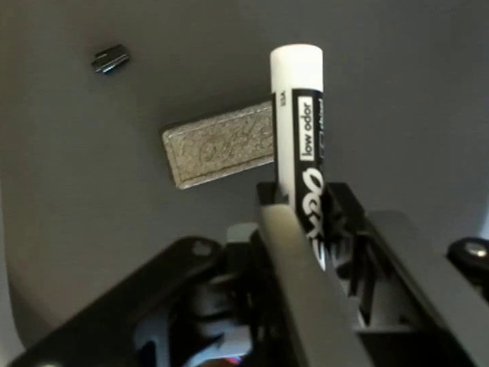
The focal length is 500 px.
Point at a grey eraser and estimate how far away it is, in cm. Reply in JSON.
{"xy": [218, 146], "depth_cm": 40.0}
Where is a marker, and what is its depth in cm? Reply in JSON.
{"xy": [298, 124], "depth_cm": 15.7}
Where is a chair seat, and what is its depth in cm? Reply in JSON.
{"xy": [104, 240], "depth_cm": 43.3}
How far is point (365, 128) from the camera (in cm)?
45.1
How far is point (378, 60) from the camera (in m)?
0.441
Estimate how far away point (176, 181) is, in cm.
39.9
